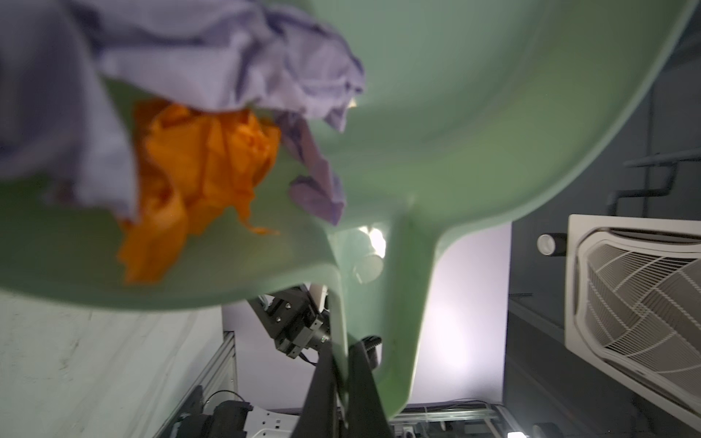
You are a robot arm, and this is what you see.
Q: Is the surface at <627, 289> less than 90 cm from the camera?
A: No
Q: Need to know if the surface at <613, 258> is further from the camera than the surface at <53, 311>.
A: Yes
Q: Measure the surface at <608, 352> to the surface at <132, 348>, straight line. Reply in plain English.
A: I'd say 211.5 cm.
